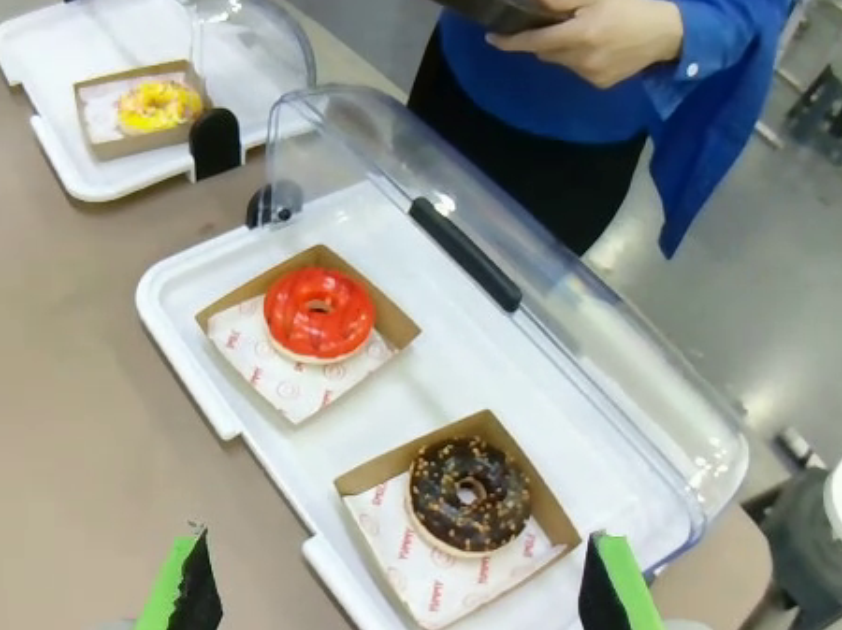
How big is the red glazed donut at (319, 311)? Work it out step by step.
Physical span ≈ 8.9 cm
Opposite edges: (264, 315), (373, 315)
Span in pixels = 373 − 264 = 109 px
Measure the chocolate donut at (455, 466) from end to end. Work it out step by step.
Physical span ≈ 8.9 cm
Opposite edges: (410, 496), (528, 496)
Span in pixels = 528 − 410 = 118 px
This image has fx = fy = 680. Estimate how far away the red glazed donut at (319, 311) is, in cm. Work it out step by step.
Depth = focal length × physical span ÷ span in pixels = 680 × 8.9 ÷ 109 = 55.5 cm
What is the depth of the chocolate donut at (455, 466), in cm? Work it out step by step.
Depth = focal length × physical span ÷ span in pixels = 680 × 8.9 ÷ 118 = 51.3 cm
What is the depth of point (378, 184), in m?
0.43
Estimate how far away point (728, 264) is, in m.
2.17
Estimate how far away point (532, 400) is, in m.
0.58
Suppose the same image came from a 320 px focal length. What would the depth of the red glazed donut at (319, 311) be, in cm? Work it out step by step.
Depth = focal length × physical span ÷ span in pixels = 320 × 8.9 ÷ 109 = 26.1 cm
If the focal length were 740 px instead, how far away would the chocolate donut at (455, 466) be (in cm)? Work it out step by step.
Depth = focal length × physical span ÷ span in pixels = 740 × 8.9 ÷ 118 = 55.8 cm
